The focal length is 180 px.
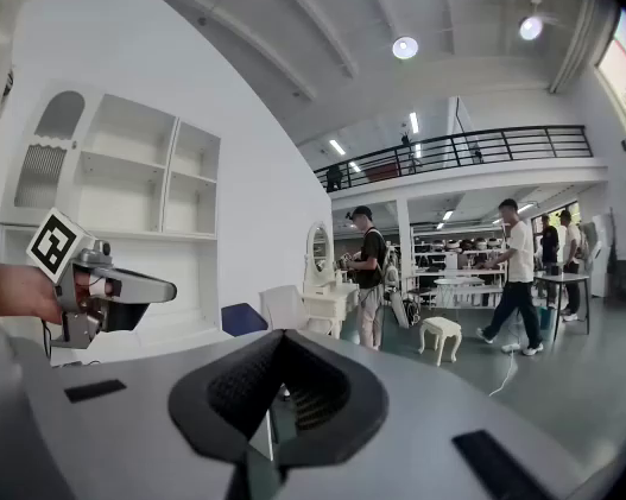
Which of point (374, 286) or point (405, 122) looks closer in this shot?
point (374, 286)

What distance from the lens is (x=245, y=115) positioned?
131.2 centimetres

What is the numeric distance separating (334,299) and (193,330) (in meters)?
1.224

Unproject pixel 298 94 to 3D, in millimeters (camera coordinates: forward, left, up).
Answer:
(3986, 266, 4282)

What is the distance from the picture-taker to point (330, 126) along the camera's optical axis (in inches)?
181.03

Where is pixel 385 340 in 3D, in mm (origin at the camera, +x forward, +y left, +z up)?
(2263, -1002, -1217)

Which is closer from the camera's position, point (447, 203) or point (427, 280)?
point (427, 280)

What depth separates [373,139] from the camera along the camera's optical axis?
496.0cm

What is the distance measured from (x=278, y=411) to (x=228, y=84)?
2706 millimetres

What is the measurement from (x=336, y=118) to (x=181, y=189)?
512.8cm

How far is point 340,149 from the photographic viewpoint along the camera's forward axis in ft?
18.010

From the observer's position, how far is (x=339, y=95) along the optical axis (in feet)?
13.153

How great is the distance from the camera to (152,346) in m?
0.562

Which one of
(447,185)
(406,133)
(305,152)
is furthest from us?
(305,152)

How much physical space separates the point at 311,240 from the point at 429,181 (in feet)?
10.051

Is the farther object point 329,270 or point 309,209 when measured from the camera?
point 329,270

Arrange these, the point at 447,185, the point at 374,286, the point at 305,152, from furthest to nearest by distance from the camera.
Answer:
the point at 305,152 > the point at 447,185 > the point at 374,286

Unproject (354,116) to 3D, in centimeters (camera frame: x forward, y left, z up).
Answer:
(428.9, -124.9, 365.9)

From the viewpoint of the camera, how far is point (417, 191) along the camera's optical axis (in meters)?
3.505

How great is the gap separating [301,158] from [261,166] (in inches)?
30.76

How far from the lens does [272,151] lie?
5.304ft

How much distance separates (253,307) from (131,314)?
128.0 centimetres

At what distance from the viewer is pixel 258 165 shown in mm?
1440
